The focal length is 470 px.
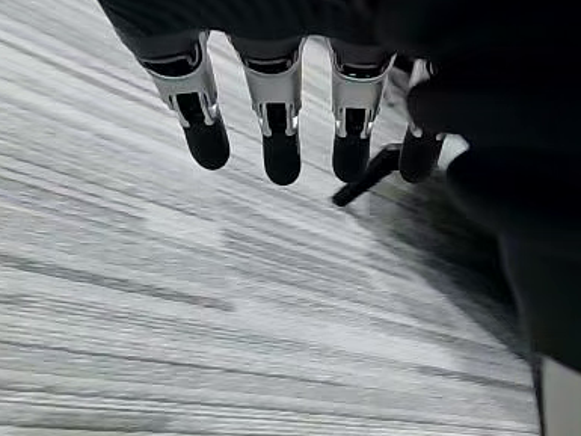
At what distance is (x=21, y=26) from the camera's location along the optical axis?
0.52 metres

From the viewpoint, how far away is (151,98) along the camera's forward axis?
1.858 ft

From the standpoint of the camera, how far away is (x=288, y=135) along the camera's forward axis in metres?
0.18

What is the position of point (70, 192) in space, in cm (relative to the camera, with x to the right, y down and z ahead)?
(-16.8, -1.8, 37.2)

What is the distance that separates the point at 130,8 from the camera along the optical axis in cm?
9.1

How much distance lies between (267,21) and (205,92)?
0.06m

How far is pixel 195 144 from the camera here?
0.17 meters

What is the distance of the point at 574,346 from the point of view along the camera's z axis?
64 millimetres

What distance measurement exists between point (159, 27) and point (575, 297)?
85 mm

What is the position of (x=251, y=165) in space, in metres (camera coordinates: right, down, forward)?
(-0.047, -0.063, 0.588)

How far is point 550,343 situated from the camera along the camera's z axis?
6.7 cm

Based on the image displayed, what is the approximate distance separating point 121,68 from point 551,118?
59.1 cm

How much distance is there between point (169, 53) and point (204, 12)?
0.04 m

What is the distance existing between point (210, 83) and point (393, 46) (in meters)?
0.09

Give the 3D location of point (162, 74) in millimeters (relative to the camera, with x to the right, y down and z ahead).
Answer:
(-35, -38, 135)

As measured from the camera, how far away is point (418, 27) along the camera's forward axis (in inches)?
2.51

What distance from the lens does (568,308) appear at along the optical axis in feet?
0.20
